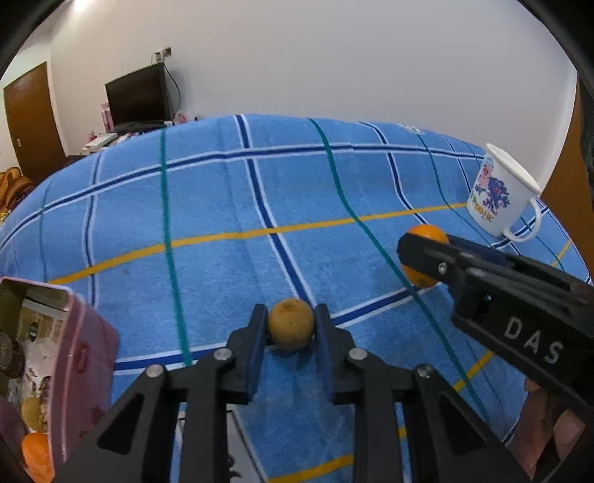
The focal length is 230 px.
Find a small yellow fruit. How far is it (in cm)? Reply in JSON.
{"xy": [290, 323], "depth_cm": 10.4}
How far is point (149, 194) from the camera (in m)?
0.157
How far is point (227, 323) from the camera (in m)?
0.126
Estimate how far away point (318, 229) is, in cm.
17.7
